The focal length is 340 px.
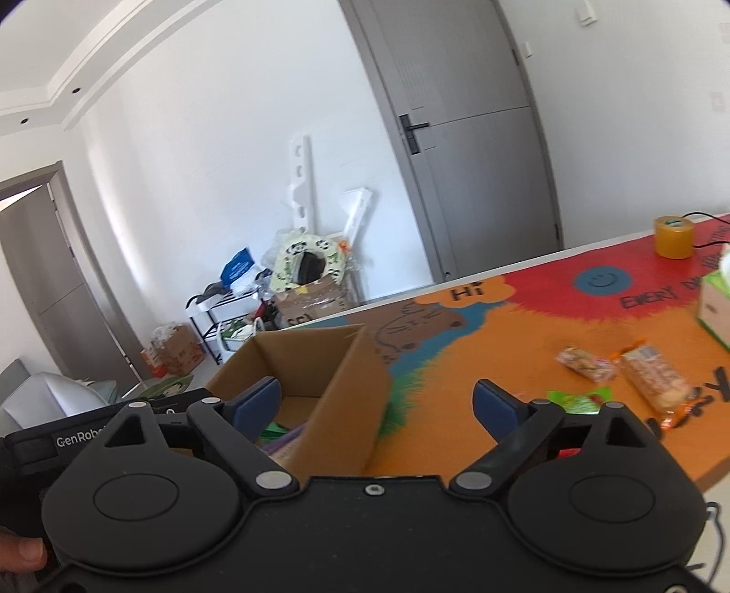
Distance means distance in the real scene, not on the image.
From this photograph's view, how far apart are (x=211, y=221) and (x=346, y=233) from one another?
93.0 cm

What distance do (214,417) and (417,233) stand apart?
1939mm

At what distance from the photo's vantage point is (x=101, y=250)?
6.768 ft

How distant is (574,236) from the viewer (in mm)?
1668

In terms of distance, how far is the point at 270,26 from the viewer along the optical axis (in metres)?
1.44

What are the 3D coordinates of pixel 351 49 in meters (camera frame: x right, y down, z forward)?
(-0.131, -1.393, 1.501)

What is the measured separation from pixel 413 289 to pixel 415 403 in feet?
5.81

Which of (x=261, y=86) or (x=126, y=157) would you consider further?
(x=126, y=157)

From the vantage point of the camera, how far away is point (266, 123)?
5.629 feet

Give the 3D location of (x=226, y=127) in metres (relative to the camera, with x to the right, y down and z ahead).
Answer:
(-0.898, -1.053, 1.728)

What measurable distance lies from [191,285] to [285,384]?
221.3 cm

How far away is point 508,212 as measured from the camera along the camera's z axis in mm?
1850

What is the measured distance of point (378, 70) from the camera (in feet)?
5.09

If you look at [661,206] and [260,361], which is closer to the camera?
[260,361]

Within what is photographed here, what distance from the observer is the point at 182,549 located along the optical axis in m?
0.03

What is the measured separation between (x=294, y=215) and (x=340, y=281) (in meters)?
0.48

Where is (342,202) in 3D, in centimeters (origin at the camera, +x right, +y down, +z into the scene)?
(-18.8, -56.9, 189.3)

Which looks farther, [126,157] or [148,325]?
[148,325]

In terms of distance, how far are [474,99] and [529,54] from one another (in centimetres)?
43.0

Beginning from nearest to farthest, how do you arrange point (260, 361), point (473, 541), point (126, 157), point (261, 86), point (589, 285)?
point (473, 541) < point (260, 361) < point (589, 285) < point (261, 86) < point (126, 157)

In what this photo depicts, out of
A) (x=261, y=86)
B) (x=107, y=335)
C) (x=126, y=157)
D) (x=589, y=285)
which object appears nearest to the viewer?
(x=589, y=285)

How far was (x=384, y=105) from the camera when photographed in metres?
1.64

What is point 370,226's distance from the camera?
1.95m
